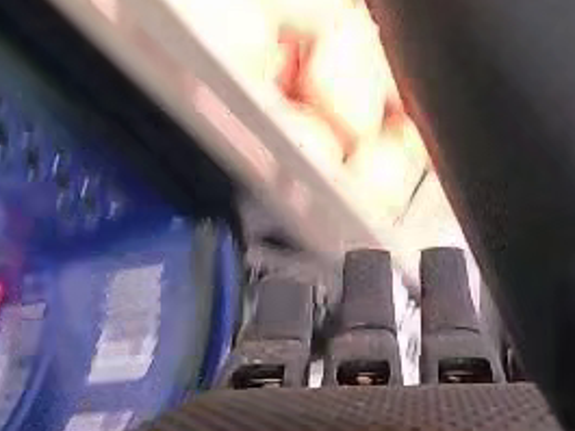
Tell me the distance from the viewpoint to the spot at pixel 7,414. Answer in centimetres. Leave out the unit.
51.9
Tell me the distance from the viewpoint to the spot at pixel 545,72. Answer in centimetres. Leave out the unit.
5.6
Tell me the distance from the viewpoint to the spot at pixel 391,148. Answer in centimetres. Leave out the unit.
48.1
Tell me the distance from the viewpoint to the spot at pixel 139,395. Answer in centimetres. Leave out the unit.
48.4
